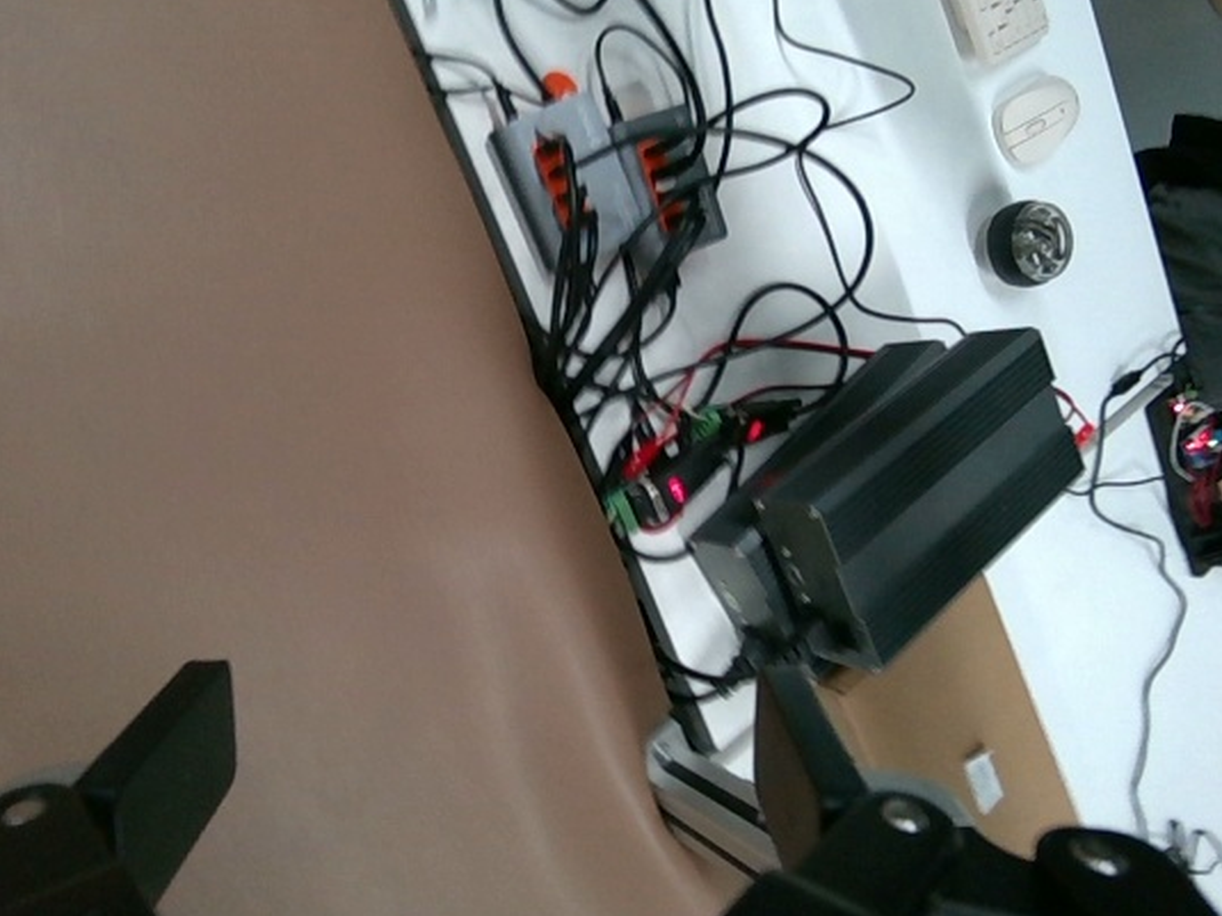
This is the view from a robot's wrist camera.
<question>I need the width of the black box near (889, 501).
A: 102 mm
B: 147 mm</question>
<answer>B: 147 mm</answer>
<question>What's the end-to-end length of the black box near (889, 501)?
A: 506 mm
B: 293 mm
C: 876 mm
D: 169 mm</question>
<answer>B: 293 mm</answer>
